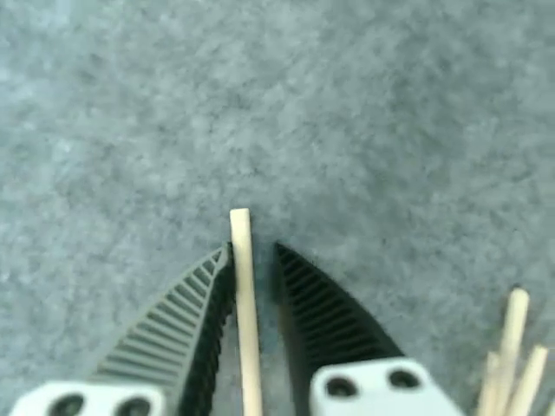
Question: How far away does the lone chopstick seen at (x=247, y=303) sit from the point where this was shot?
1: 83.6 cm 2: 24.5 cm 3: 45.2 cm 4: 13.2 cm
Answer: 4

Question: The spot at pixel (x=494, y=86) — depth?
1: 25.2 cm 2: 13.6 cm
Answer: 2

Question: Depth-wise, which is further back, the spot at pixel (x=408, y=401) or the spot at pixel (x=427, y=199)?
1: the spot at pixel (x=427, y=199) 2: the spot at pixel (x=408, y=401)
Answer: 1

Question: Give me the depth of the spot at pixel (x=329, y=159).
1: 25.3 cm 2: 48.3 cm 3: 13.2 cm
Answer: 3

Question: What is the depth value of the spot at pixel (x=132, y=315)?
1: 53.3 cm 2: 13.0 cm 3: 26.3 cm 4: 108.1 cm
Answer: 2

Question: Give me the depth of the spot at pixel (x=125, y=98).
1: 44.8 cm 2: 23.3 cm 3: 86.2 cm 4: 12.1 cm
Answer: 4

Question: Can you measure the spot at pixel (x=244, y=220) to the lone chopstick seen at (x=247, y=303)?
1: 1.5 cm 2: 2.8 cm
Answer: 2

